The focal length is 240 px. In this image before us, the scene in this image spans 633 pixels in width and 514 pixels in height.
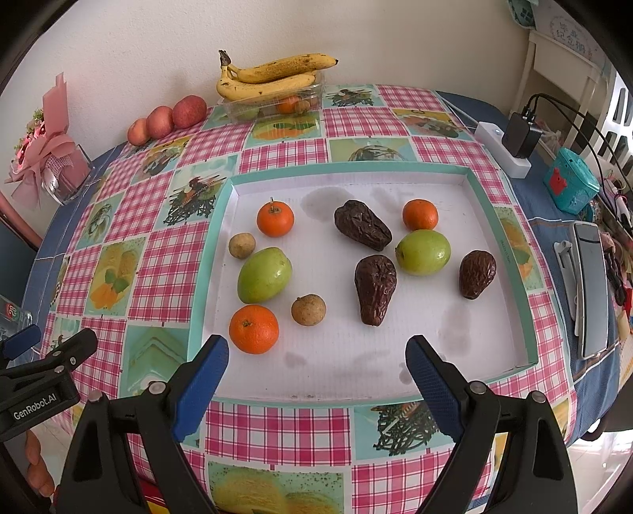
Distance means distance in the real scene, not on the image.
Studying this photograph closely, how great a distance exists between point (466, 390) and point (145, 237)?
0.36m

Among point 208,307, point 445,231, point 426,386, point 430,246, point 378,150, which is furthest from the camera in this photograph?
point 378,150

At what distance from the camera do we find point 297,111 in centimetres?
34.8

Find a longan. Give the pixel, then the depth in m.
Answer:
(309, 310), 0.181 m

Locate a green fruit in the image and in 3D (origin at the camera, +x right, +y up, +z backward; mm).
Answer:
[264,274], at (-40, -2, -188)

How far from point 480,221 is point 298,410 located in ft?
0.87

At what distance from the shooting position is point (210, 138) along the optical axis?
0.35m

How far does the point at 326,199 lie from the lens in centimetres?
25.8

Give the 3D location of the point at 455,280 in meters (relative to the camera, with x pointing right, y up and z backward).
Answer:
(0.132, -0.009, -0.201)

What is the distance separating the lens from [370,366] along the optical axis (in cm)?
17.9

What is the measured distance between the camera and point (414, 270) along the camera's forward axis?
0.19 metres

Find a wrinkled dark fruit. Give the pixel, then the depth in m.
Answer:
(375, 288), 0.179 m

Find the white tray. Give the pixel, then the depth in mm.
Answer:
(467,185), 241 mm

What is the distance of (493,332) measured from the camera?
175mm

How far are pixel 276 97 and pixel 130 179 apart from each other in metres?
0.32

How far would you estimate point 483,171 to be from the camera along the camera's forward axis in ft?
0.85

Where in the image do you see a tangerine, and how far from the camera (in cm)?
(253, 328), 17.0 cm

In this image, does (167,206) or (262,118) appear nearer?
(167,206)

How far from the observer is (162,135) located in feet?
1.32

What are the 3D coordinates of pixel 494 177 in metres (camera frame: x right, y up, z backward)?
(0.251, 0.132, -0.254)

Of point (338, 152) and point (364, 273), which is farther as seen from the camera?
point (338, 152)

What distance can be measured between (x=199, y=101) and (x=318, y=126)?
0.29 m
